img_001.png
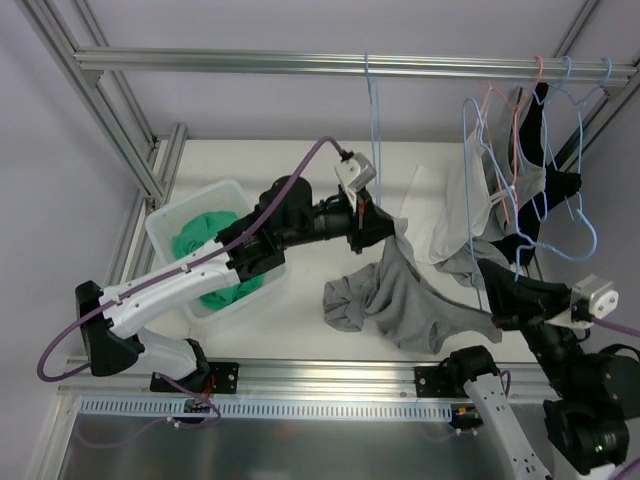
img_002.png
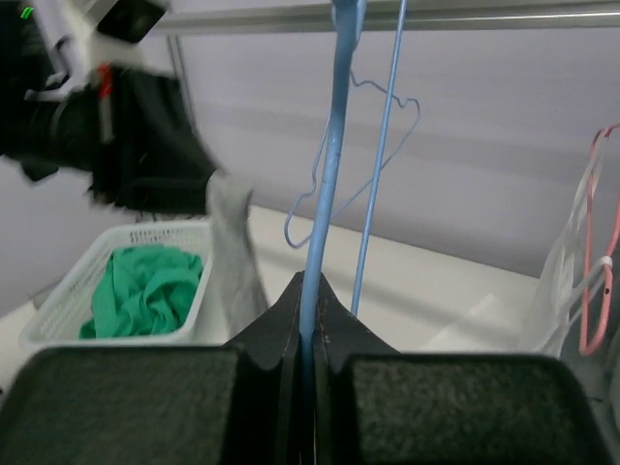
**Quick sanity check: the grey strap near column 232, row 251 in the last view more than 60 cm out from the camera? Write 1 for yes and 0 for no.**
0

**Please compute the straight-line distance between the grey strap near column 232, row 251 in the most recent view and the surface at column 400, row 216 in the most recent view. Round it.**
72 cm

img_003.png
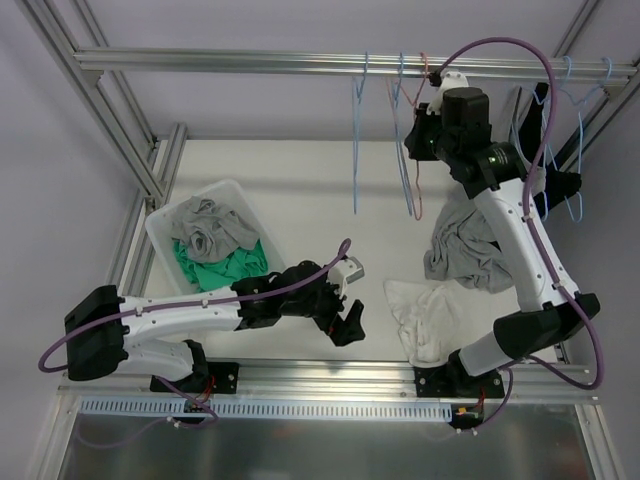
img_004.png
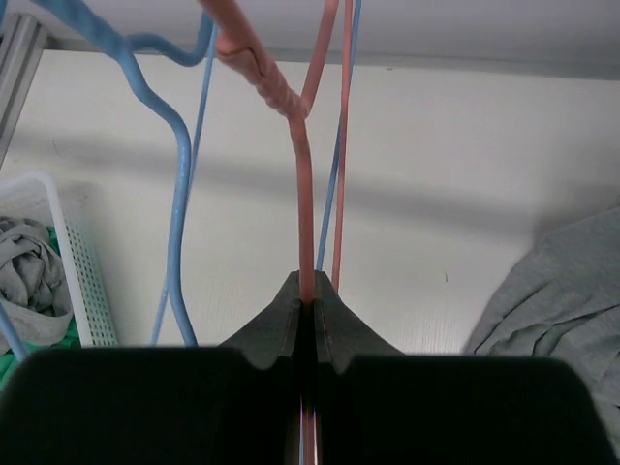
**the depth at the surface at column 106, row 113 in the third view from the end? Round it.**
25 cm

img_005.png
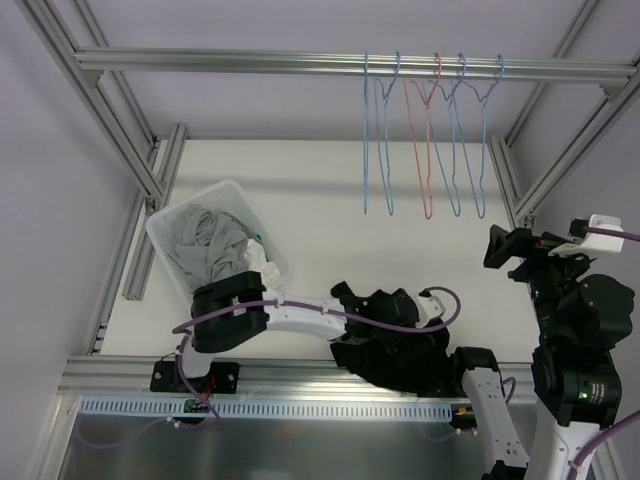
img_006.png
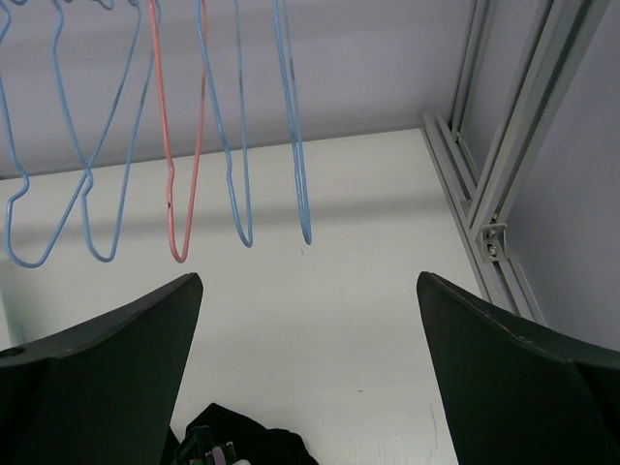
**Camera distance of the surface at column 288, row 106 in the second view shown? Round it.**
93 cm

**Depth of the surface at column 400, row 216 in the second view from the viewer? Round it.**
91 cm

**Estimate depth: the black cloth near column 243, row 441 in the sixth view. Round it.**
45 cm

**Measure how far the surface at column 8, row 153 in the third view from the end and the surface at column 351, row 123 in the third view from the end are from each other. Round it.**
58 cm

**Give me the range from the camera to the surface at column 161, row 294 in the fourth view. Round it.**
53 cm

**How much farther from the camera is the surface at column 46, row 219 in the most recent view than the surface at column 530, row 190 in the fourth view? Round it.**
29 cm

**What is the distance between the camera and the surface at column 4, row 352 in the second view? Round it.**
68 cm

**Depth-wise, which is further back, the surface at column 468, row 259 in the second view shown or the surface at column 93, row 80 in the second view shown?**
The surface at column 468, row 259 in the second view shown

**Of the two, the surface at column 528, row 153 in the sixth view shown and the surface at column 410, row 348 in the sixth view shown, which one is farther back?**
The surface at column 410, row 348 in the sixth view shown

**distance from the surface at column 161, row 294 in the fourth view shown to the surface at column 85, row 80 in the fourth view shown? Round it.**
40 cm

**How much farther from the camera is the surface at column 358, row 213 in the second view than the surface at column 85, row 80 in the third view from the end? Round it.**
33 cm

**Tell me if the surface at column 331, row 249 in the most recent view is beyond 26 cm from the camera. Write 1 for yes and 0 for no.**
1

